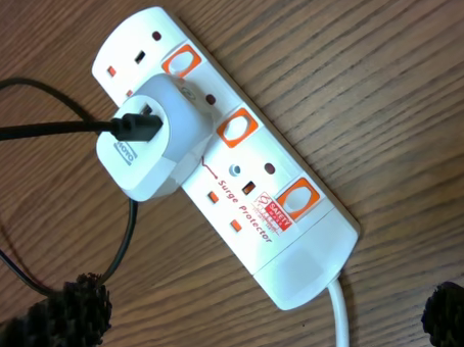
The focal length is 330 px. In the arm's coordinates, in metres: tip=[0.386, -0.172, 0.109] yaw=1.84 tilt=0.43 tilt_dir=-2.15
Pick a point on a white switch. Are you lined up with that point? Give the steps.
White switch: at (296, 200)
Where the gripper would land: (324, 222)
Offset right in the picture: about -0.015 m
Offset up in the picture: about 0.012 m
Picture right, in the arm's axes = (cos(yaw), sin(yaw)) = (cos(1.84), sin(1.84)) = (-0.266, 0.964)
Picture up, in the arm's axes = (-sin(yaw), cos(yaw)) = (-0.964, -0.266)
Move = offset right * picture right + offset up * picture up = -0.015 * (-0.266, 0.964) + 0.012 * (-0.964, -0.266) = (-0.008, -0.018) m
New position = tip + move = (0.386, -0.172) + (-0.008, -0.018) = (0.378, -0.190) m
Length of the move = sqrt((-0.008)^2 + (-0.018)^2) = 0.01970 m
Lined up (within 0.02 m)? 0.01970 < 0.02, so yes
